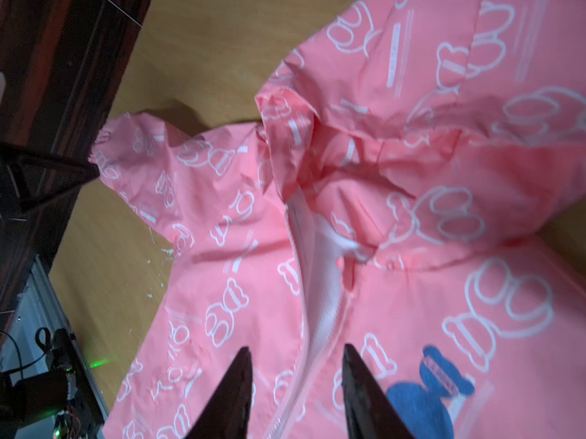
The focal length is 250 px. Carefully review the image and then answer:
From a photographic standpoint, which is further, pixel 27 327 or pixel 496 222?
pixel 27 327

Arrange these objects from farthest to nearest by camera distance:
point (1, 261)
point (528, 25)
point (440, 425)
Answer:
point (1, 261), point (440, 425), point (528, 25)

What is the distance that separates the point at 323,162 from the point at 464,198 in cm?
11.8

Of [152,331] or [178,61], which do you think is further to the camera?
[178,61]

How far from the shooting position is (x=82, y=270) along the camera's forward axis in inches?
18.29

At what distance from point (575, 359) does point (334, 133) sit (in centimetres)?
20.7

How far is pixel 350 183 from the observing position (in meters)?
0.207

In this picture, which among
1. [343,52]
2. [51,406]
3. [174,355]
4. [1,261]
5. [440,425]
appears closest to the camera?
[440,425]

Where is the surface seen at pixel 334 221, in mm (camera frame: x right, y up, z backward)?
(35, -1, -216)

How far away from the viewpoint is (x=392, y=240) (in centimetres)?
18.4

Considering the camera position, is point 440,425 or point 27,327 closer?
point 440,425

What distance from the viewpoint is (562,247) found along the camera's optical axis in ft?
0.542

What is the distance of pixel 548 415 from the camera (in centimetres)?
14.4

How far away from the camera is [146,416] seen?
12.41 inches

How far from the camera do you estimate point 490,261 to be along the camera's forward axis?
0.512 ft

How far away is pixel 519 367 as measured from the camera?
0.150m

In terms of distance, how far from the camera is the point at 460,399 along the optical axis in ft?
0.569

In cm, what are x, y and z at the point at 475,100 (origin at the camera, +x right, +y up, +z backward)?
(12.5, 7.6, -17.3)

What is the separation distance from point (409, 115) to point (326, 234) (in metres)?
0.114

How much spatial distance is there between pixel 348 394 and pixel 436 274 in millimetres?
121

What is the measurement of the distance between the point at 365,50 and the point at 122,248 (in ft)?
1.433

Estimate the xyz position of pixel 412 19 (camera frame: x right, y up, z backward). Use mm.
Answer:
(95, 148, -199)

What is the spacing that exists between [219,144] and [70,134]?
43.7 cm
